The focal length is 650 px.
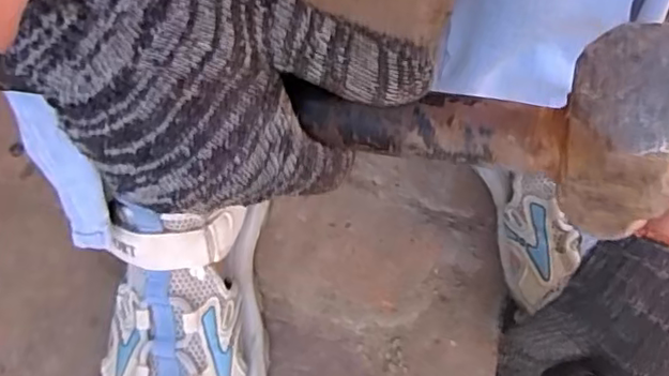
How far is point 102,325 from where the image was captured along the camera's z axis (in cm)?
48.2

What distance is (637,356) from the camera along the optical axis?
0.262 m

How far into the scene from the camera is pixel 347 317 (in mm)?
480

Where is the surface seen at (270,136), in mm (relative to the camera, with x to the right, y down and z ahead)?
(-21, -17, 216)

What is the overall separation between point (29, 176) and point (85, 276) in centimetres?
9.6

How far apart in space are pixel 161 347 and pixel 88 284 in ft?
0.367

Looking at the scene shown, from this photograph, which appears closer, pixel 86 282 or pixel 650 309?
pixel 650 309

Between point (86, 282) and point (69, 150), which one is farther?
point (86, 282)

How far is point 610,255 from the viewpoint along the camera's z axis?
286 millimetres

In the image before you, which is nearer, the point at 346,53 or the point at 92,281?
the point at 346,53

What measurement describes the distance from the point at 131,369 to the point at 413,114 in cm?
28.3

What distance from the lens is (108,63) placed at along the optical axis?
0.209 metres

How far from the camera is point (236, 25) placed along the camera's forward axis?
0.690ft

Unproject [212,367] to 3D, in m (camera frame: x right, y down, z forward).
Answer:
(-0.075, 0.110, 0.407)

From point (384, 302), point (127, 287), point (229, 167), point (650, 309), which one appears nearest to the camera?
point (229, 167)

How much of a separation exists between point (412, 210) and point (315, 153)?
0.918 feet

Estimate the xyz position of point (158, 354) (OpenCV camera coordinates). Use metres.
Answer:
(-0.108, 0.102, 0.409)

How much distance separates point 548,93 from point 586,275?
148 mm

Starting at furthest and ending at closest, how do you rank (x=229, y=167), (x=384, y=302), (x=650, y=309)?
(x=384, y=302)
(x=650, y=309)
(x=229, y=167)

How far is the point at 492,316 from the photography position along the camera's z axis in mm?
478

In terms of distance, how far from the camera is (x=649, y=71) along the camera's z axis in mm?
161

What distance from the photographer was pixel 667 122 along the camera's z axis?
15.5 cm

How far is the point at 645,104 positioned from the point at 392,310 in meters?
0.345
